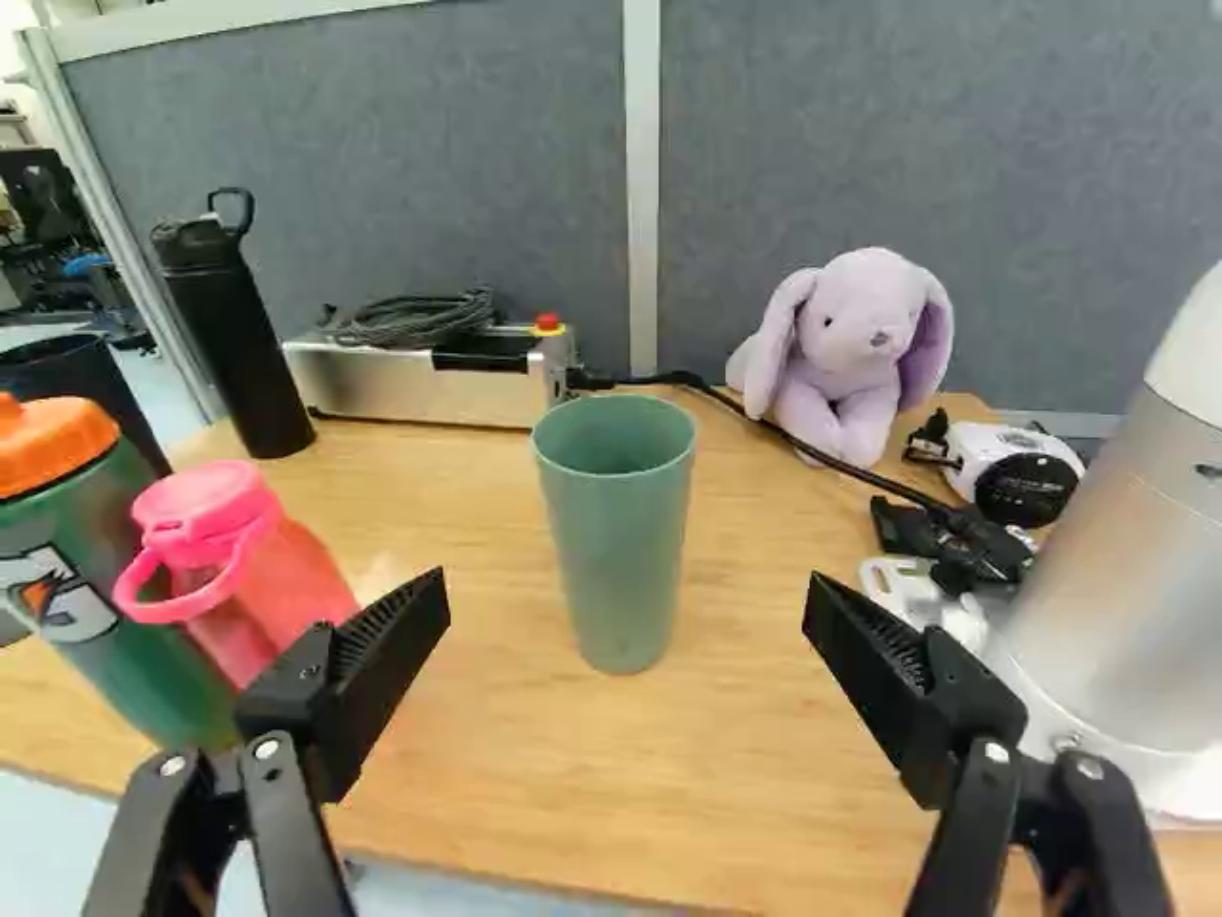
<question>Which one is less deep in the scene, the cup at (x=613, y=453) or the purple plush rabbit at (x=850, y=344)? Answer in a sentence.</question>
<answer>Checking the cup at (x=613, y=453) against the purple plush rabbit at (x=850, y=344), the one with less depth is the cup.</answer>
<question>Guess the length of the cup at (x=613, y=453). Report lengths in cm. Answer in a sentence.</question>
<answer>Judging from the image, the cup at (x=613, y=453) is about 17.1 centimetres long.</answer>
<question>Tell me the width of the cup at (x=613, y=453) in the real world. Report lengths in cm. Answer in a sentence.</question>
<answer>To grasp the cup at (x=613, y=453), the gripper must open about 6.8 centimetres.</answer>
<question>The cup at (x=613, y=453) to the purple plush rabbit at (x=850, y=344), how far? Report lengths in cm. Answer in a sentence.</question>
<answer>Measured in 3D, the distance from the cup at (x=613, y=453) to the purple plush rabbit at (x=850, y=344) is 27.1 centimetres.</answer>
